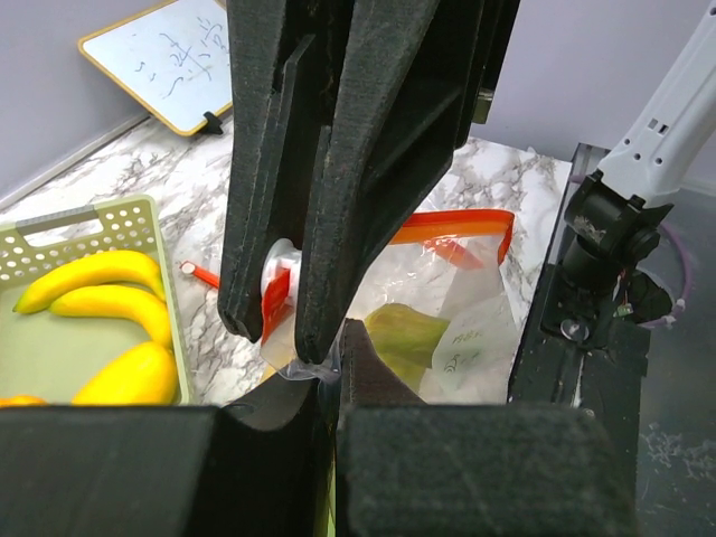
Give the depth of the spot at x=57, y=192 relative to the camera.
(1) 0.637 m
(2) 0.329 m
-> 1
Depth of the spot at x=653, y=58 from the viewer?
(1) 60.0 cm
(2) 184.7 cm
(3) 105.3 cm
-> 1
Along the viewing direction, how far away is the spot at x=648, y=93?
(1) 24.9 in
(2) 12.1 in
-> 1
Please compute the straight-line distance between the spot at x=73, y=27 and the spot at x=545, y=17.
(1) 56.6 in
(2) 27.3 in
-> 2
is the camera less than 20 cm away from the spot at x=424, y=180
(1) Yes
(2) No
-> 1
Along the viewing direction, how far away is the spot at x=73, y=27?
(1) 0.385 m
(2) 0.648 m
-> 2
